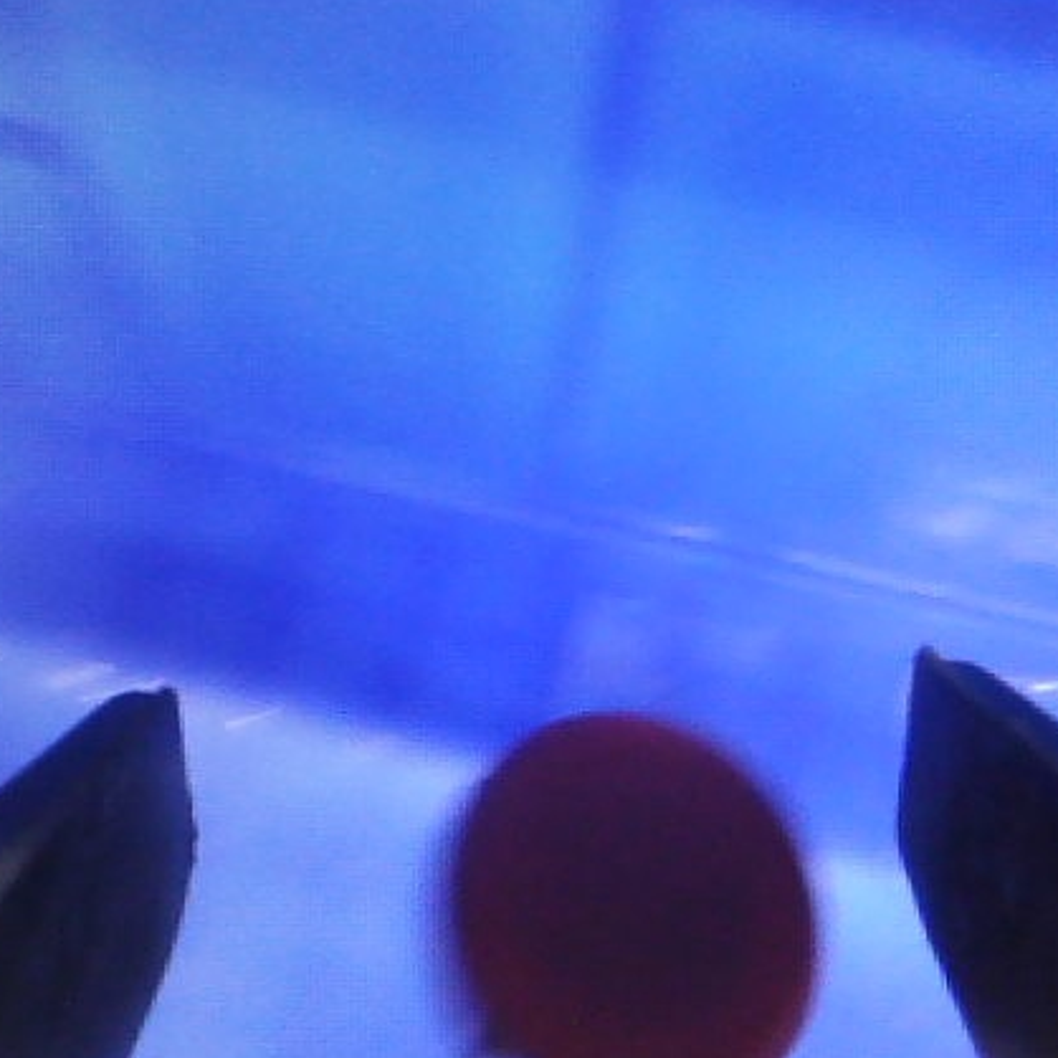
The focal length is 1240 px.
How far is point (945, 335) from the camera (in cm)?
14.8
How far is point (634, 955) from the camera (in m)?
0.12
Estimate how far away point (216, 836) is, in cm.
19.5
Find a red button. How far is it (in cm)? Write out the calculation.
Position in the image: (636, 889)
Endpoints: (449, 889), (811, 889)
Size in the image = 811 - 449 = 362 px
Physical size ≈ 3.6 cm
Depth = focal length * physical size / size in the image = 1240 * 3.6 / 362 = 12.3 cm
